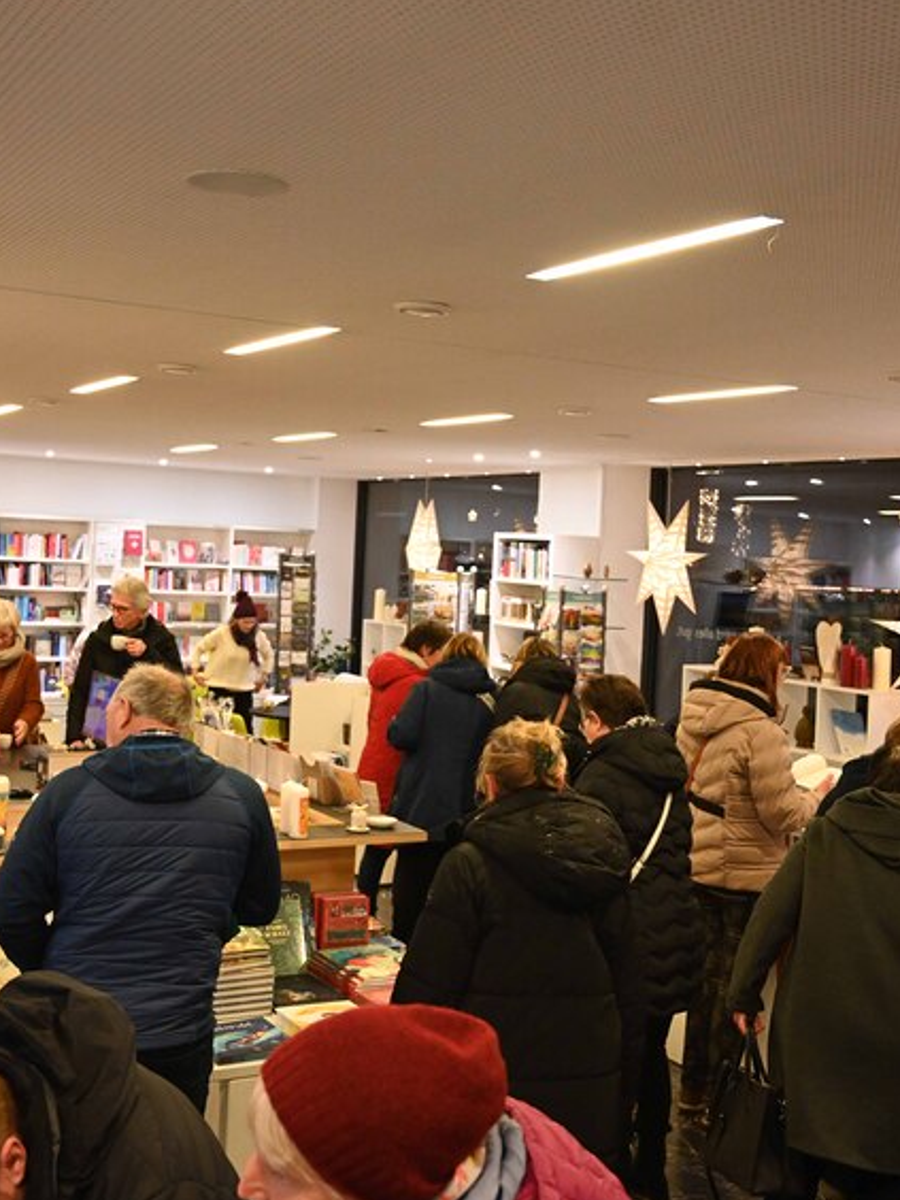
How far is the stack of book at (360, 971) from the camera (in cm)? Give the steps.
Opposite edges: (305, 970), (399, 970)
Physical size ≈ 29.4 cm
Apparent size = 399 − 305 = 94 px
Focal length ≈ 1470 px
Distance from the camera = focal length × physical size / apparent size = 1470 × 29.4 / 94 = 459.8 cm
